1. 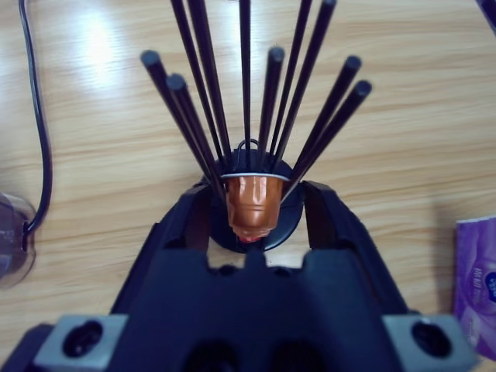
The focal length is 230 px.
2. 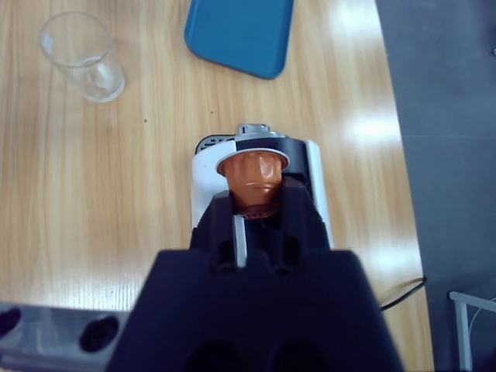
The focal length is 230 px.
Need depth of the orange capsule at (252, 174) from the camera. Close to 4.1 in.
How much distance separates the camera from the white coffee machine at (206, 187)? Roughly 6.1 in.
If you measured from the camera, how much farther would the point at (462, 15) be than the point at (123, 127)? Something like 53.5 in.
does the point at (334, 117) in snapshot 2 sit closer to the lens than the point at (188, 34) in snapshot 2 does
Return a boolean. false
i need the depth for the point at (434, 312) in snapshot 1 That's 8.8 in.
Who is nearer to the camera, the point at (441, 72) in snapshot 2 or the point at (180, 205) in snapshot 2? The point at (180, 205) in snapshot 2 sits closer.
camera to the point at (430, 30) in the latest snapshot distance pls Looks like 61.5 in.
